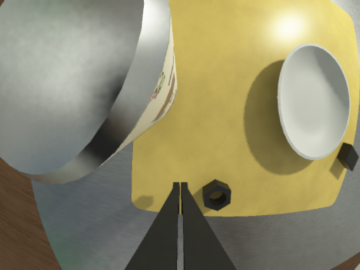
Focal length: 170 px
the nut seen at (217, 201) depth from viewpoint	0.155 meters
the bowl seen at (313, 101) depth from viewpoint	0.139 meters
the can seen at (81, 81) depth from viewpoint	0.023 meters
